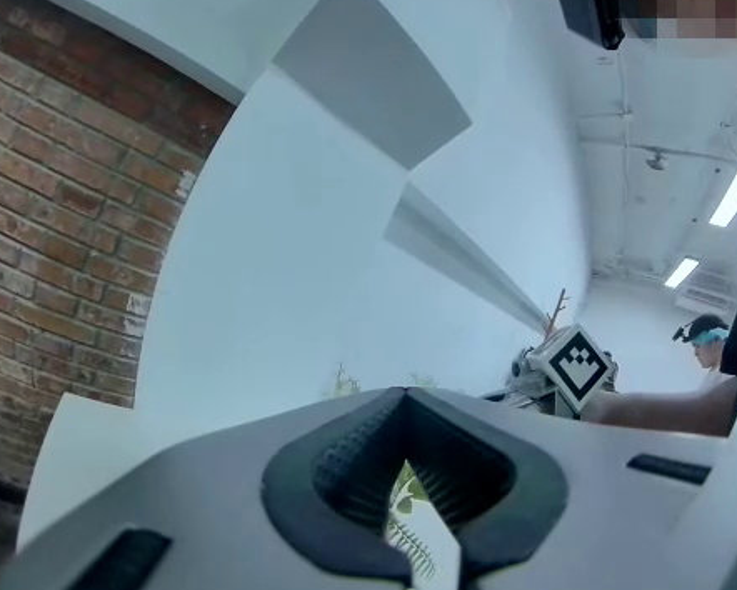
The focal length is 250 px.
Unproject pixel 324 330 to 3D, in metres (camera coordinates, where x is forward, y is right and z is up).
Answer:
(0.602, -0.105, -0.086)

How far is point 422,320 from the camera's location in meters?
1.133

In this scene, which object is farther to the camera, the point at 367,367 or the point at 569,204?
the point at 569,204

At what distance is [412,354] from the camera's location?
116.4 centimetres

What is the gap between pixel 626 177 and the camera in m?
1.498

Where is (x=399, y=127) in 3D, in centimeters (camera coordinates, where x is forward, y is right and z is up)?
(47.6, 6.1, 36.7)

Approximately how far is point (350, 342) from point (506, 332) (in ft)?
4.852

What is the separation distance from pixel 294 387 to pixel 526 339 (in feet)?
7.932

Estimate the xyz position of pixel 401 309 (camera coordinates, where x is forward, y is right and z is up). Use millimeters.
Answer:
(1022, 131, -59)

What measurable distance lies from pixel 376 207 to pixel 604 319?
16.035 ft

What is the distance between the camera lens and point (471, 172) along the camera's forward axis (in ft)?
2.556

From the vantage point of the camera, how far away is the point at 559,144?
4.071 ft

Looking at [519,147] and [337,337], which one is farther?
[519,147]

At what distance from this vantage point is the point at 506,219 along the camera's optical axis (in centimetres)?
102.2

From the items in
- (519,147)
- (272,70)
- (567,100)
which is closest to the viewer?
(272,70)

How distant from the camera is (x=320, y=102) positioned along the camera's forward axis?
0.416 meters

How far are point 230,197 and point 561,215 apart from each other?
2.133m

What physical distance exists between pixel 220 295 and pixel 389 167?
0.461m

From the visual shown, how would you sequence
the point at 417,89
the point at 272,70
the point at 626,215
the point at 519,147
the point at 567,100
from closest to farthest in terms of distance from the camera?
the point at 272,70, the point at 417,89, the point at 519,147, the point at 567,100, the point at 626,215

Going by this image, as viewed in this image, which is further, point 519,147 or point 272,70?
point 519,147

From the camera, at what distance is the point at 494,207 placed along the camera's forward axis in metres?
0.933

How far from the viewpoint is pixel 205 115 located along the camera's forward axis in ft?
1.458

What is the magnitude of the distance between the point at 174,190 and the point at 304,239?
1.090ft
